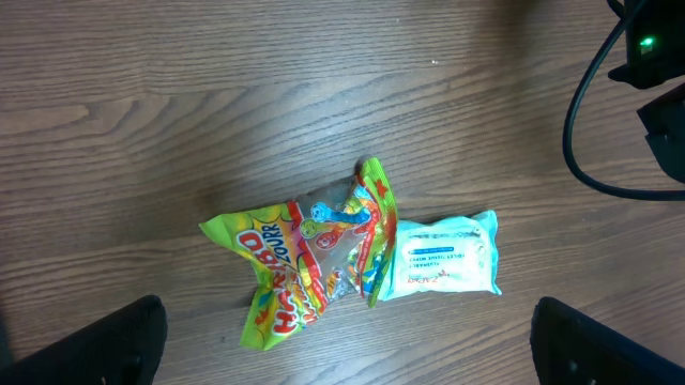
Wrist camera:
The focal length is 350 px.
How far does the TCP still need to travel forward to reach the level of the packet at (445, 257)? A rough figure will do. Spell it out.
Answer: Twenty centimetres.
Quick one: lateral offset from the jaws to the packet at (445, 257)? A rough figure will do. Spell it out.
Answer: Right: ten centimetres.
